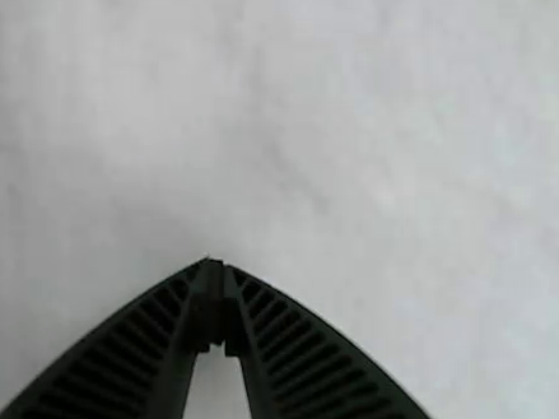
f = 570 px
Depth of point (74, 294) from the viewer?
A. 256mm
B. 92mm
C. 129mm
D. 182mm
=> C
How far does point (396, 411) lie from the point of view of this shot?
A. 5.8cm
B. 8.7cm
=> B
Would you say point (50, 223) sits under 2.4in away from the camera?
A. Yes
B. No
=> B
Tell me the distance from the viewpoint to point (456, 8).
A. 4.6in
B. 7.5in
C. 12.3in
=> A
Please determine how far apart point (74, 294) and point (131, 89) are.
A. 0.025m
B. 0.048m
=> B
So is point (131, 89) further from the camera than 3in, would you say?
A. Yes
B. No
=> A
